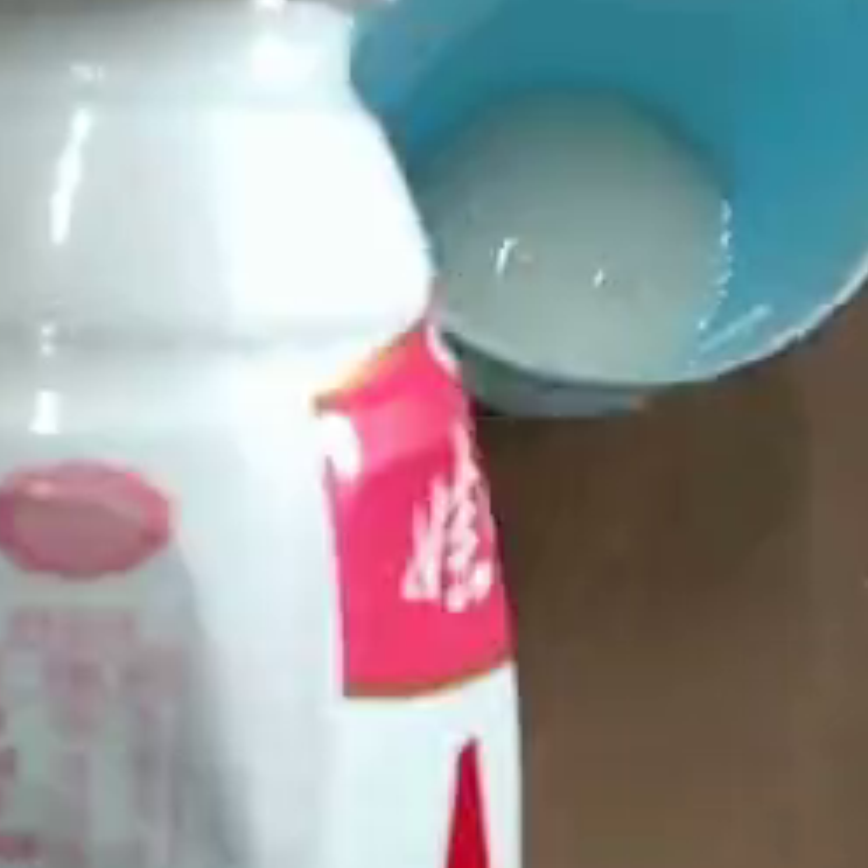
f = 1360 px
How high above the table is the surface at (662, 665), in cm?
approximately 0.0 centimetres
